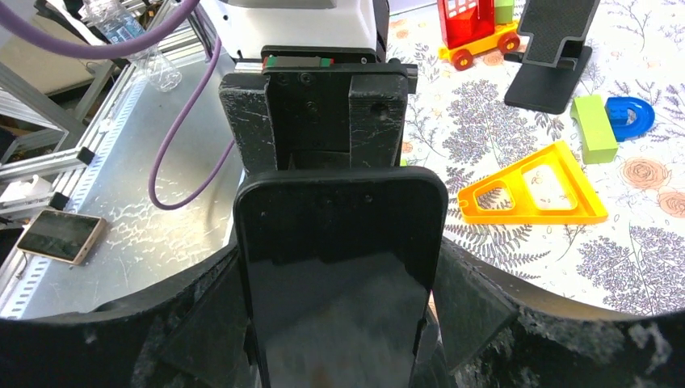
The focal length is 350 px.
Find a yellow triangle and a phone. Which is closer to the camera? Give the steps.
Yellow triangle: at (586, 213), depth: about 33.4 cm
Phone: at (338, 229), depth: about 11.4 cm
Comparison: 11.4 < 33.4
Closer: phone
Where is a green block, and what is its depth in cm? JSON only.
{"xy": [588, 113], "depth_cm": 36.9}
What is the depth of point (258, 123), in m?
0.146
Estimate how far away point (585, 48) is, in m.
0.438
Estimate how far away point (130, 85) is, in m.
0.819
